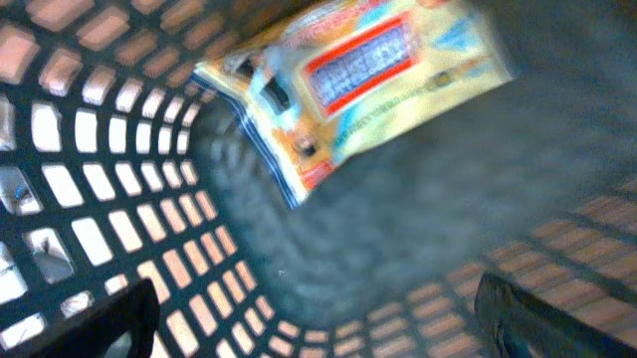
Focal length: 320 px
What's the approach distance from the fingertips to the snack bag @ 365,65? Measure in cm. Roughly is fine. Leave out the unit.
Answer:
18
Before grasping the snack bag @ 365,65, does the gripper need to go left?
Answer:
no
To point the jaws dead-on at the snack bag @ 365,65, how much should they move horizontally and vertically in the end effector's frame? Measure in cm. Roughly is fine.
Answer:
right: 3 / up: 4
